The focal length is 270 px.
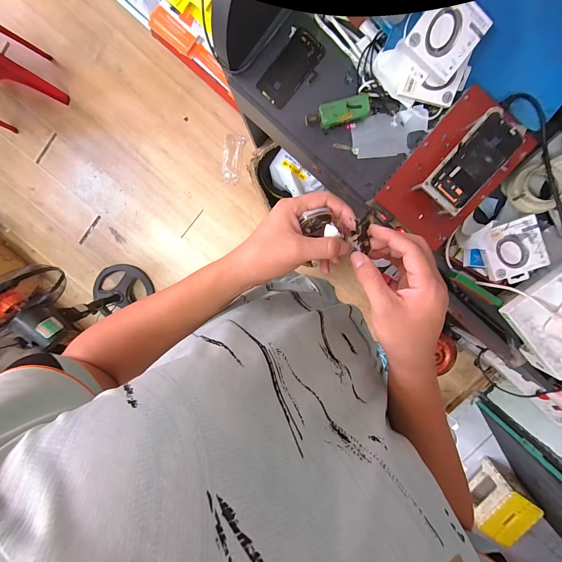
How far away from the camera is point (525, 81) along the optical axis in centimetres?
51.2

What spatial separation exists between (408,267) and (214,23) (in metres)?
0.539

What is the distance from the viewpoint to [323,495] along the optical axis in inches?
6.62

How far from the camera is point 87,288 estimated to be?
1479mm

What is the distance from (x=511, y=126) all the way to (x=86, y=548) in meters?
0.677

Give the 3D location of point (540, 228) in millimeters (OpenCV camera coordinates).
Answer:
(522, -105, 552)

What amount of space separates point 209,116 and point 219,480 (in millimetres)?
1495

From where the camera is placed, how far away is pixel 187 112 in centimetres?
131.1

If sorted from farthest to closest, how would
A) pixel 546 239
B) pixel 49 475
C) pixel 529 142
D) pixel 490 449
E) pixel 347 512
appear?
1. pixel 490 449
2. pixel 546 239
3. pixel 529 142
4. pixel 347 512
5. pixel 49 475

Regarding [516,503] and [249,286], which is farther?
[516,503]

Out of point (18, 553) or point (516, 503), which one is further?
point (516, 503)

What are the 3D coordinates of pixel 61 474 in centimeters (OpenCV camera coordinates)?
(-10.8, 9.5, 13.5)

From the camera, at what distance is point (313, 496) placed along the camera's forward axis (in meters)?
0.165

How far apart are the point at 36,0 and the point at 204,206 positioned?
1.153m

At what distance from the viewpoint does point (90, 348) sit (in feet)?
1.022

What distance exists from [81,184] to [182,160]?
520 millimetres

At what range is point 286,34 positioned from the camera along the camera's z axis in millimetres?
548

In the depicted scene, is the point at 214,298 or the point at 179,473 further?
the point at 214,298

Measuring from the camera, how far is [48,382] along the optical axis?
23.0cm

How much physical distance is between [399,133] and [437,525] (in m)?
0.636

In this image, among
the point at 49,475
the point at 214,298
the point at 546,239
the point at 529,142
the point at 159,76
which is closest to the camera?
the point at 49,475

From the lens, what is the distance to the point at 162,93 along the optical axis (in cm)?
130.2

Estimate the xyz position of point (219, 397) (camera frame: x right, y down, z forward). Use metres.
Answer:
(-0.041, 0.078, 0.185)
